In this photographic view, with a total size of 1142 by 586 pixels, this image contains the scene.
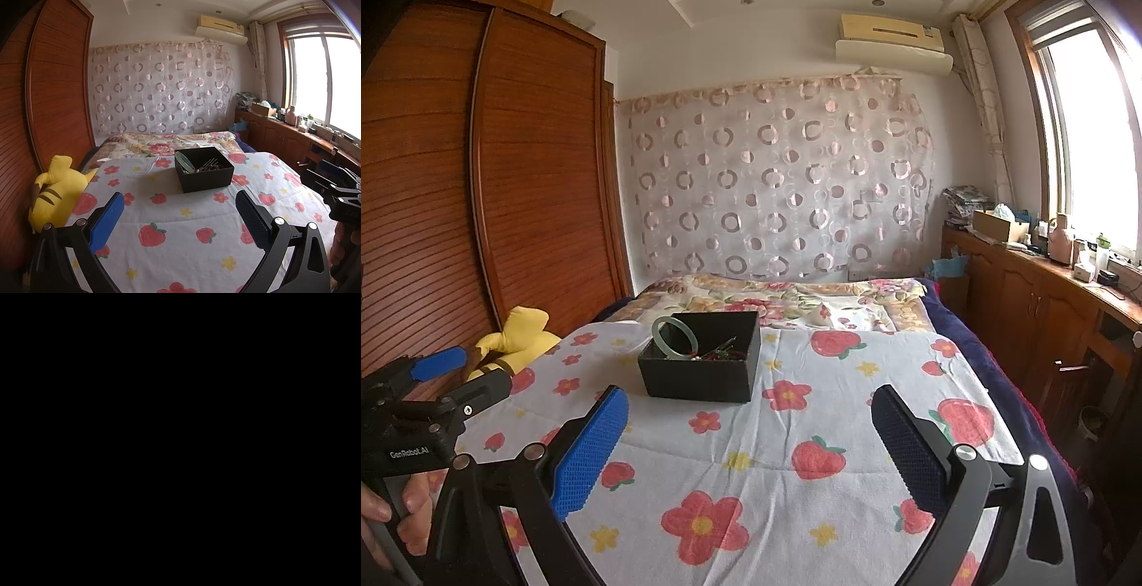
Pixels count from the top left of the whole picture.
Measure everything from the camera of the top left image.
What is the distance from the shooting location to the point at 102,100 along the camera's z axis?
1.814m

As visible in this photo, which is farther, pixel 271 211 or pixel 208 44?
pixel 208 44

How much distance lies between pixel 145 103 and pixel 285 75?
2192mm

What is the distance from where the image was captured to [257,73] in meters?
1.833

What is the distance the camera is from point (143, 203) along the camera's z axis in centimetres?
28.8

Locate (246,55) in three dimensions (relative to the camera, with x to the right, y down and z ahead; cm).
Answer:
(118.7, -175.9, 182.4)

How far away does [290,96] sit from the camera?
1.456 m

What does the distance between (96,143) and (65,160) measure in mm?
1863

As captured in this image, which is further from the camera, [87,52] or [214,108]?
[214,108]

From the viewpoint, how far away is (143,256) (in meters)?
0.173

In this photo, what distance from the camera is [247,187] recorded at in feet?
1.088

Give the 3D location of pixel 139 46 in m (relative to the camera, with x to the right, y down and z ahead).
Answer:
(-0.613, -1.617, 1.568)

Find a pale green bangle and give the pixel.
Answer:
(184, 161)

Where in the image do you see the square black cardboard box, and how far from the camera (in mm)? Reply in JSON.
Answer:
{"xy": [204, 172], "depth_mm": 304}

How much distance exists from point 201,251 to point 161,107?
207.6 cm

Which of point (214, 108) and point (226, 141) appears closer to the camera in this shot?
point (226, 141)

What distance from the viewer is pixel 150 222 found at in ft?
0.793

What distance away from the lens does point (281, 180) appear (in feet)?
1.136

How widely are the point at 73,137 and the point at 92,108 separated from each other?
51.52 inches
